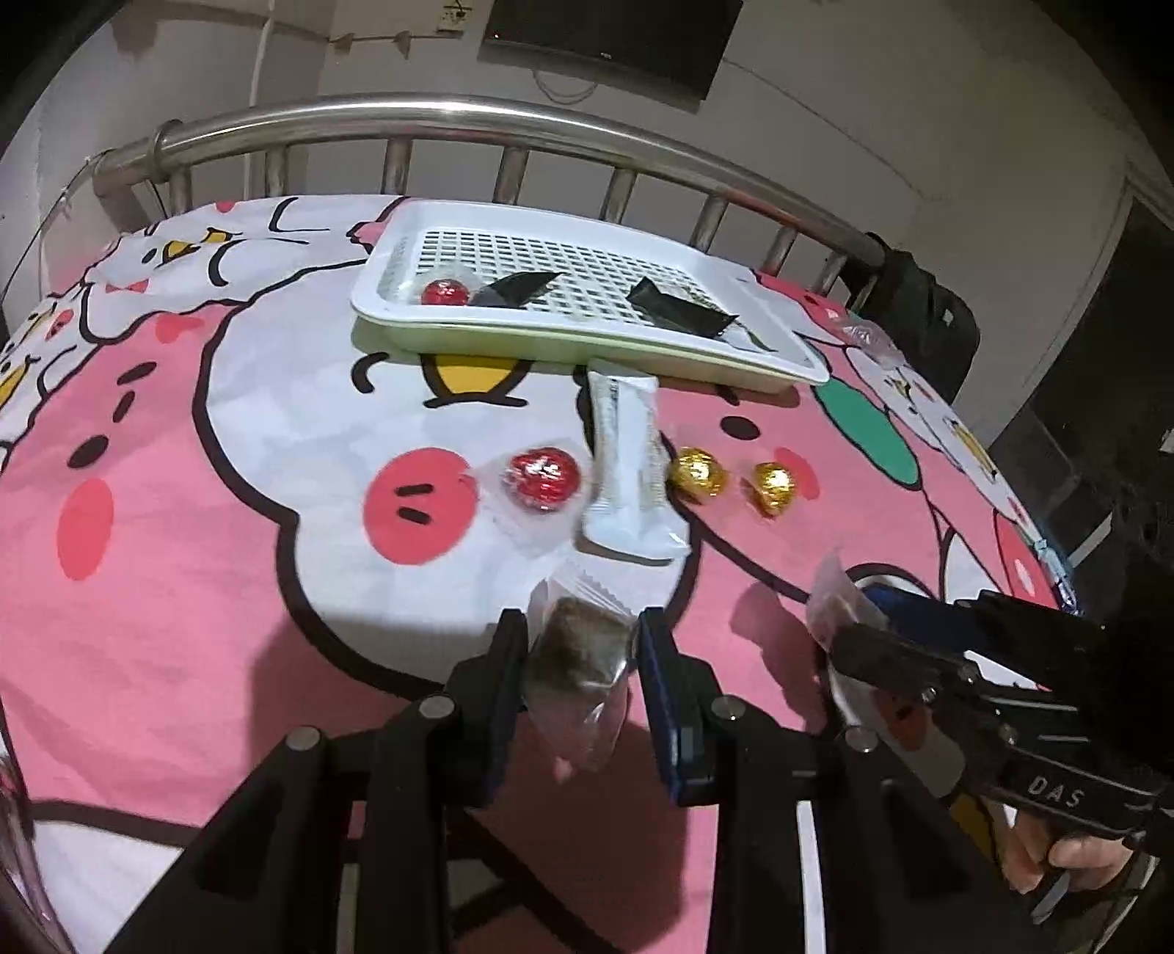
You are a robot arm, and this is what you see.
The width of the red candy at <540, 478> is 2.7 centimetres.
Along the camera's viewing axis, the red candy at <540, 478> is 16.9 centimetres out.
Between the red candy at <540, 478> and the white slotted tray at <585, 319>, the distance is 10.0 centimetres.
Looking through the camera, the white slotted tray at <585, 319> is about 21.7 centimetres away.
